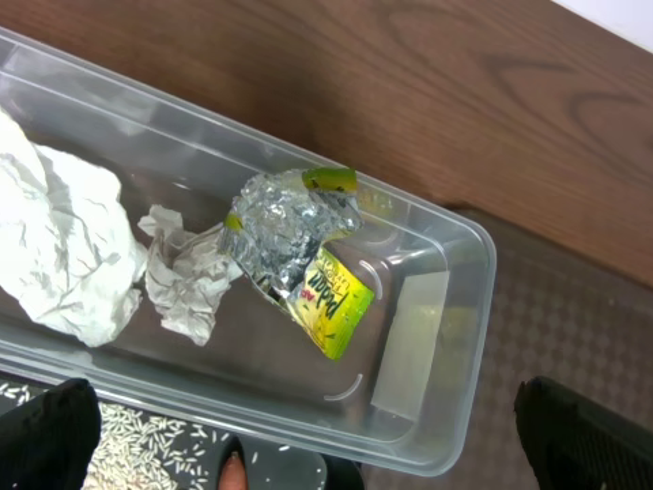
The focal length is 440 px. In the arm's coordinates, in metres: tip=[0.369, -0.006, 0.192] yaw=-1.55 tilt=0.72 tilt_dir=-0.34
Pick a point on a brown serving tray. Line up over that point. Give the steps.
Brown serving tray: pixel (588, 331)
Spot straight below the gripper: (208, 359)
Offset right in the picture ~ 0.313 m
Offset up in the picture ~ 0.022 m
Picture right, in the arm's axes = (cos(yaw), sin(yaw)) = (cos(-1.55), sin(-1.55)) = (0.021, -1.000)
Picture up, in the arm's axes = (-sin(yaw), cos(yaw)) = (1.000, 0.021)
Move = offset right * picture right + offset up * picture up = 0.313 * (0.021, -1.000) + 0.022 * (1.000, 0.021) = (0.029, -0.313) m
Goal = tip + move = (0.369, -0.006) + (0.029, -0.313) = (0.398, -0.319) m
Length of the move = sqrt(0.029**2 + (-0.313)**2) = 0.314 m
Lined up to begin with (within 0.02 m)? 0.314 >= 0.02, so no
